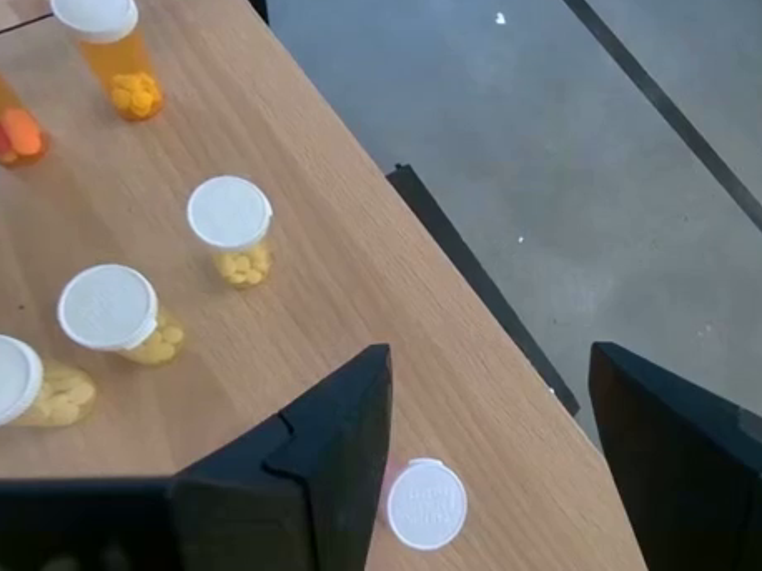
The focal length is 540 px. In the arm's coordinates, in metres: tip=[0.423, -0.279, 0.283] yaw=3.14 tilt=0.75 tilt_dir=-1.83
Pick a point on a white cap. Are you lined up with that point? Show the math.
White cap: at (425, 505)
Going straight down, the gripper lands at: (400, 422)
Offset right in the image: about 0.000 m
Offset up in the image: about -0.031 m
Image right, in the arm's axes = (cos(yaw), sin(yaw)) = (cos(3.14), sin(3.14)) = (-1.000, 0.002)
Image up, in the arm's axes = (-sin(yaw), cos(yaw)) = (-0.002, -1.000)
Move = offset right * image right + offset up * image up = 0.000 * (-1.000, 0.002) + (-0.031) * (-0.002, -1.000) = (0.000, 0.031) m
New position = tip + move = (0.423, -0.279) + (0.000, 0.031) = (0.423, -0.248) m
Length of the move = sqrt(0.000^2 + 0.031^2) = 0.031 m
Lined up (within 0.02 m)? 0.031 >= 0.02, so no
